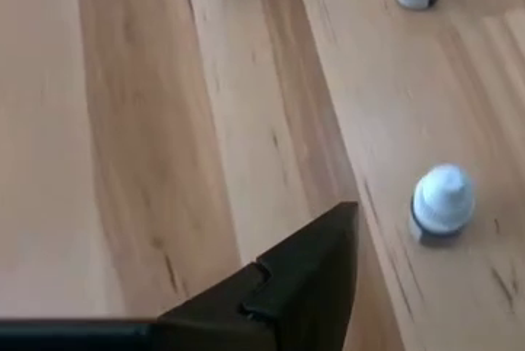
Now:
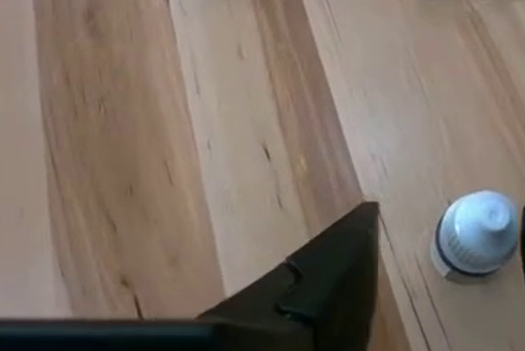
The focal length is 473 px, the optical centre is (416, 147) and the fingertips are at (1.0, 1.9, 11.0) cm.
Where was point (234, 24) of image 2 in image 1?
[249, 32]
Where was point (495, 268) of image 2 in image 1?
[457, 231]
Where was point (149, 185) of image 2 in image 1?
[176, 166]
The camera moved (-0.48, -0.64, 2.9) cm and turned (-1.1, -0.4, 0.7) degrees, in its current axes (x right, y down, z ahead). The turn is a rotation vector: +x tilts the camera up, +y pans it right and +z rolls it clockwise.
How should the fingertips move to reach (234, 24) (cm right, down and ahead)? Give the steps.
Same point in image 1: (249, 32)
Lens distortion: small
Corrected for the turn = (249, 32) rotated by (1.1, 0.4, -0.7) degrees = (250, 25)
Shift in x = 250 - 234 = 16 px
Pixels from centre = 250 - 416 = -166 px
Depth = (focal length × move right - pixels from centre × move ahead) / shift = (473 × (-0.48) - (-166) × 2.9) / 16 = (-227.04 - (-481.4)) / 16 = 254.36 / 16 = 15.9 cm
Right of the camera = (x - centre x) × depth / focal length = (234 - 416) × 15.9 / 473 = -6.1 cm
Down from the camera = (y - centre y) × depth / focal length = (24 - 147) × 15.9 / 473 = -4.1 cm
Offset = (right, down, depth) - fingertips = (-6.1, -4.1, 15.9) - (1.0, 1.9, 11.0) = (-7.1, -6.0, 4.9) cm
Between the fingers? no
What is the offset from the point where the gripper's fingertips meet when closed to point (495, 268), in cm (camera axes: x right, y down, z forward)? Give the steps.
Same point in image 1: (457, 231)
Lens distortion: small
Corrected for the turn = (457, 231) rotated by (1.1, 0.4, -0.7) degrees = (461, 221)
Shift in y = 221 - 268 = -47 px
Pixels from centre = 221 - 147 = 74 px
Depth = (focal length × move down - pixels from centre × move ahead) / shift = (473 × (-0.64) - 74 × 2.9) / (-47) = (-302.72 - 214.6) / (-47) = -517.32 / (-47) = 11.0 cm
Right of the camera = (x - centre x) × depth / focal length = (495 - 416) × 11.0 / 473 = 1.8 cm
Down from the camera = (y - centre y) × depth / focal length = (268 - 147) × 11.0 / 473 = 2.8 cm
Offset = (right, down, depth) - fingertips = (1.8, 2.8, 11.0) - (1.0, 1.9, 11.0) = (0.8, 0.9, 0.0) cm
Between the fingers? yes
